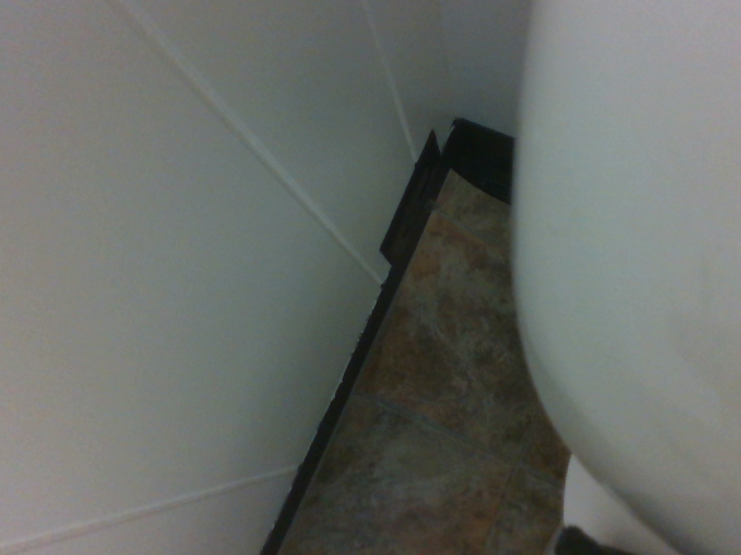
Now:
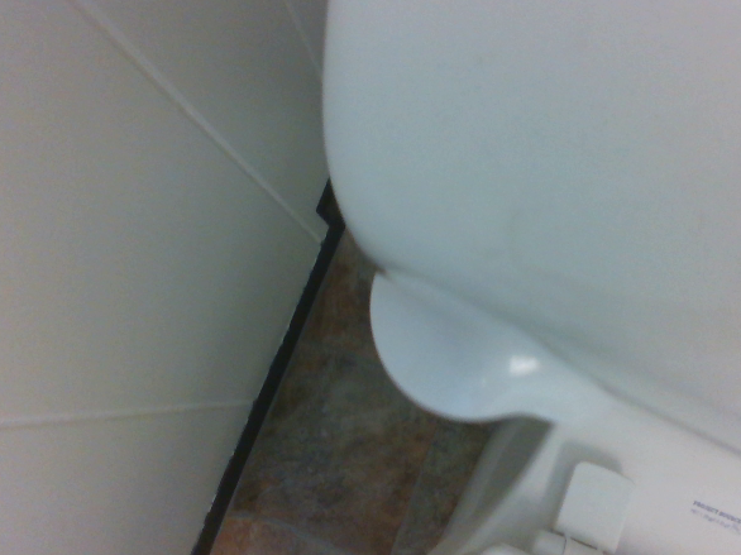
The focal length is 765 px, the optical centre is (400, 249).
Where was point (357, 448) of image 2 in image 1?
[410, 519]
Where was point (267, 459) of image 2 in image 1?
[310, 526]
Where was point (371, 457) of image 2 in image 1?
[425, 531]
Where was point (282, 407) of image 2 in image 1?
[329, 469]
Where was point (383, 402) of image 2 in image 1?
[442, 469]
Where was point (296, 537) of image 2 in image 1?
out of view
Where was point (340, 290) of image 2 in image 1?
[398, 340]
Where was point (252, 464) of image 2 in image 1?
[293, 531]
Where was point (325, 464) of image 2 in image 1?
[374, 536]
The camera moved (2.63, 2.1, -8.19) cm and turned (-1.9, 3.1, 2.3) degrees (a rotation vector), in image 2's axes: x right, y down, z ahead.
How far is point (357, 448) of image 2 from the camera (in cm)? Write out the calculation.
Match in image 1: (410, 519)
Lens distortion: small
Corrected for the turn = (410, 519) rotated by (1.9, -3.1, -2.3) degrees = (379, 491)
Parallax in y = 491 − 448 = 43 px
Pixels from centre = 491 − 249 = 242 px
Depth = (focal length × move down − pixels from centre × move ahead) ÷ parallax = (765 × 2.1 − 242 × (-8.19)) ÷ 43 = (1606.5 − (-1981.98)) ÷ 43 = 3588.48 ÷ 43 = 83.5 cm
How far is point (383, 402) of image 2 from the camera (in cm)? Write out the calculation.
Match in image 1: (442, 469)
Lens distortion: small
Corrected for the turn = (442, 469) rotated by (1.9, -3.1, -2.3) degrees = (409, 440)
Parallax in y = 440 − 402 = 38 px
Pixels from centre = 440 − 249 = 191 px
Depth = (focal length × move down − pixels from centre × move ahead) ÷ parallax = (765 × 2.1 − 191 × (-8.19)) ÷ 38 = (1606.5 − (-1564.29)) ÷ 38 = 3170.79 ÷ 38 = 83.4 cm
